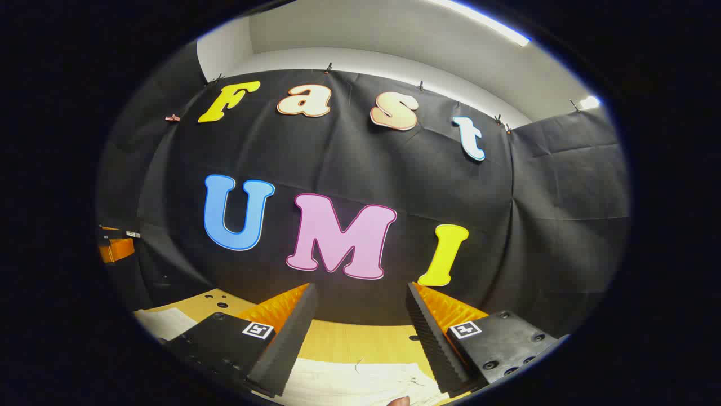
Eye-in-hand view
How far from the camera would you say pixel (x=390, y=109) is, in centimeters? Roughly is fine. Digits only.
72
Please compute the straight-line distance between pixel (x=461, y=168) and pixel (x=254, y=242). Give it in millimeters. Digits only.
966
